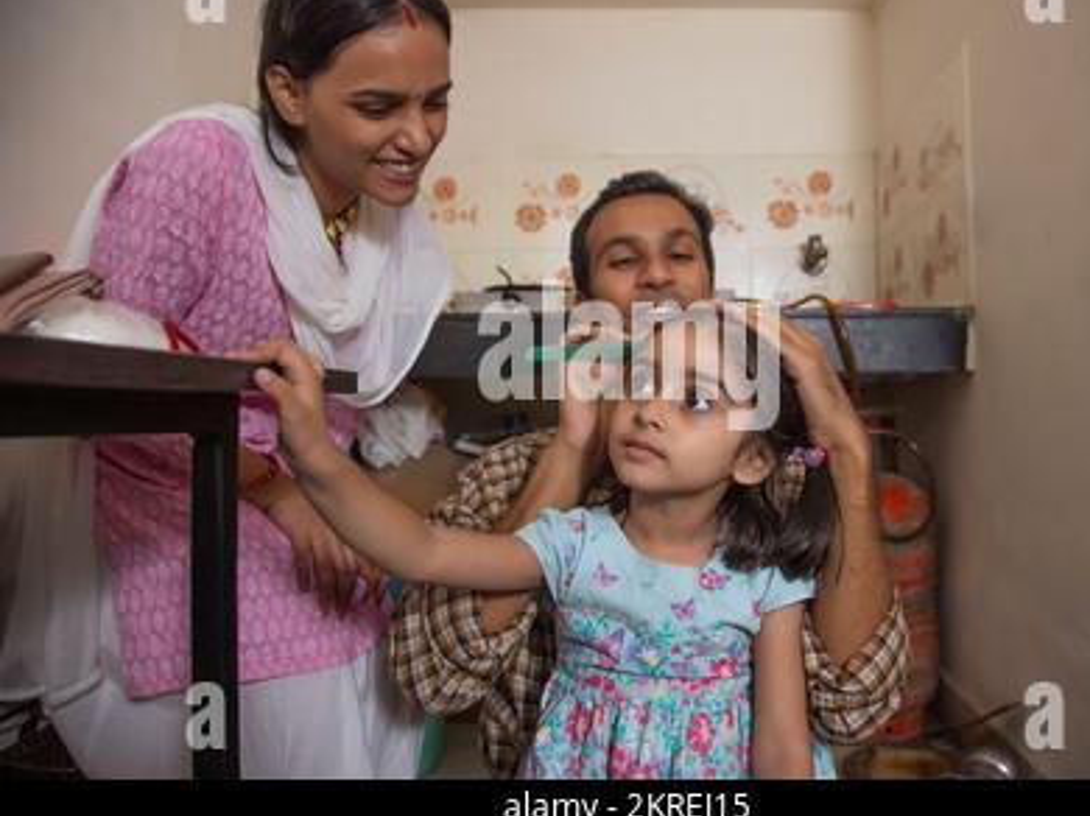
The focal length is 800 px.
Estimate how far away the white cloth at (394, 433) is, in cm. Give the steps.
Edges: (357, 457), (435, 404)
Physical size ≈ 13.9 cm
Size in the image = √((435 - 357)² + (457 - 404)²) = 94 px
Distance = focal length · physical size / size in the image = 800 · 13.9 / 94 = 118.3 cm
